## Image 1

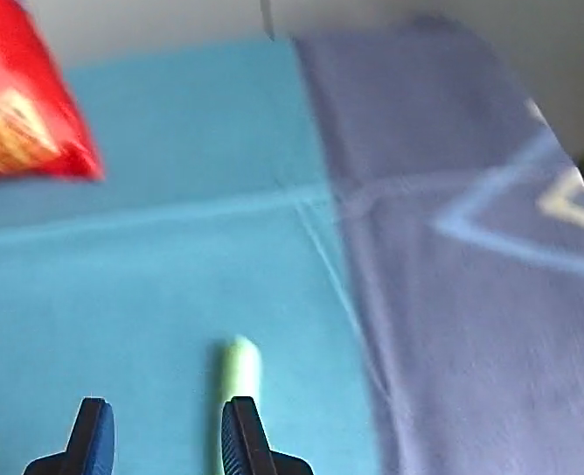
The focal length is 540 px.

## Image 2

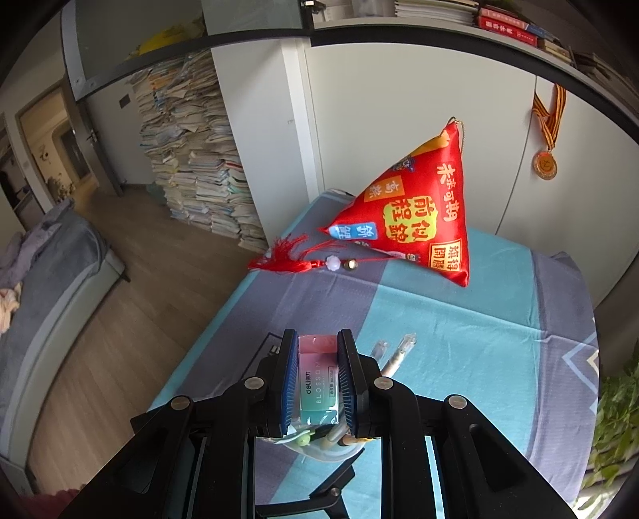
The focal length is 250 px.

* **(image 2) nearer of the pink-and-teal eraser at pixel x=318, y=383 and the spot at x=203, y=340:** the pink-and-teal eraser at pixel x=318, y=383
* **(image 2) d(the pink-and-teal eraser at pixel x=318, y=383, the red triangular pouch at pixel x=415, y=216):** 21.8 cm
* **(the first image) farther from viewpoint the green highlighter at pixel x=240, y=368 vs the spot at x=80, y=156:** the spot at x=80, y=156
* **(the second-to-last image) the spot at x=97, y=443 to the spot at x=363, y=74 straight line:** 32.0 cm
